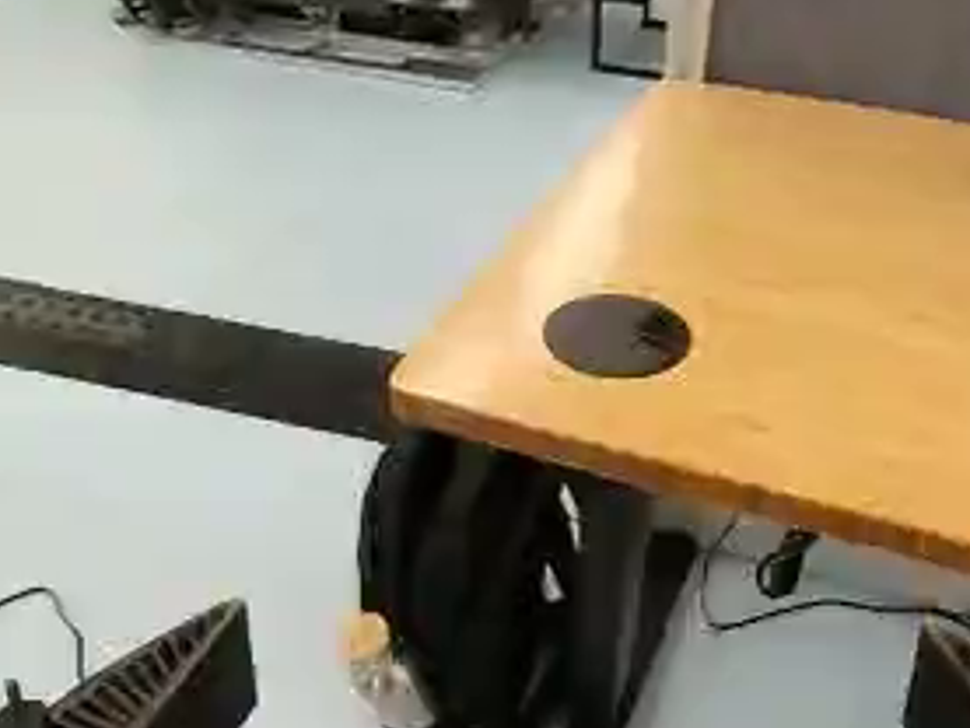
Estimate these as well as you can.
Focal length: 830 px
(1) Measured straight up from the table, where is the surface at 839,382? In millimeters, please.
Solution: It's 0 mm up.
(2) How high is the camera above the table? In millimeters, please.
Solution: The camera is at 309 mm.
